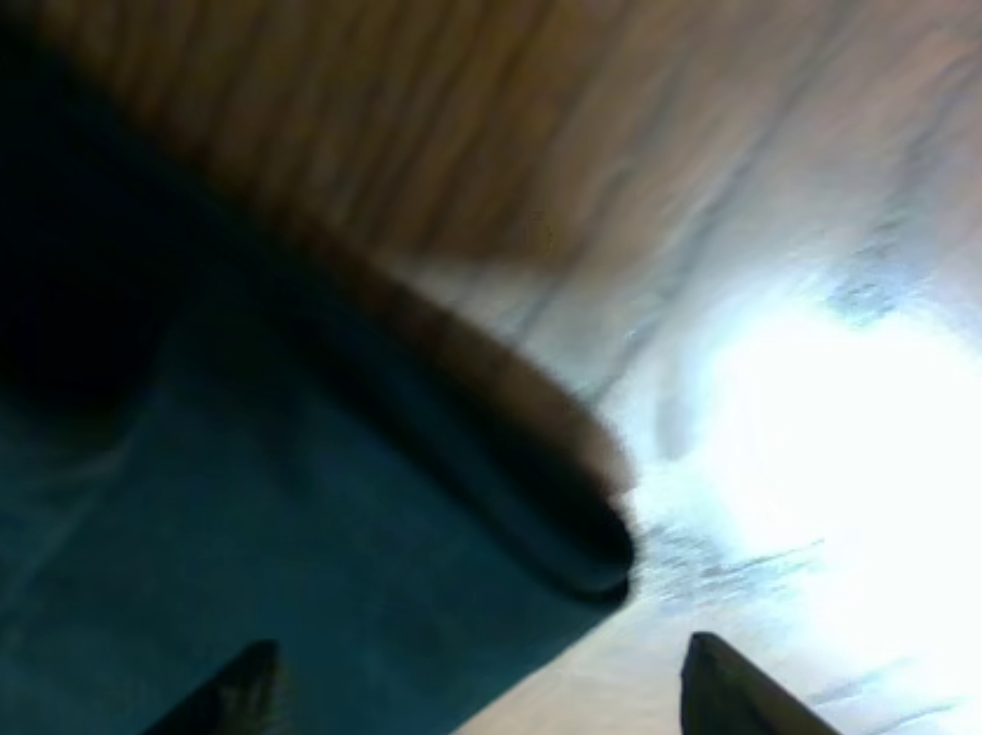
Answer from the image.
Query: distance from fingertips to the black garment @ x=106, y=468?
Result: 7.3 centimetres
